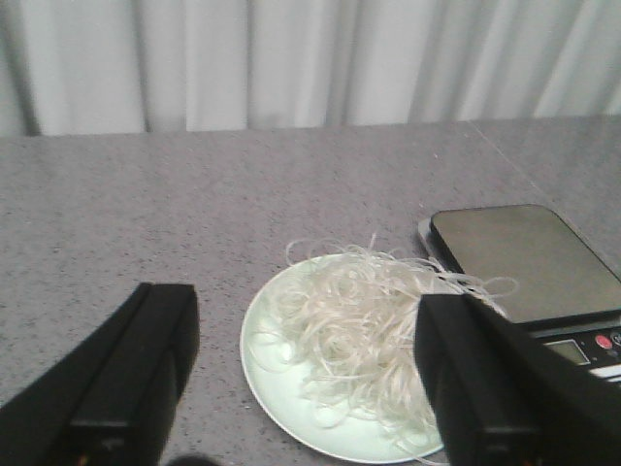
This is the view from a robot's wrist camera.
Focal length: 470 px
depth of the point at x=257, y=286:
16.6 inches
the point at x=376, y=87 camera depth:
26.8 inches
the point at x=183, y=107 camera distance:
24.9 inches
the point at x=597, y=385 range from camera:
2.9 inches
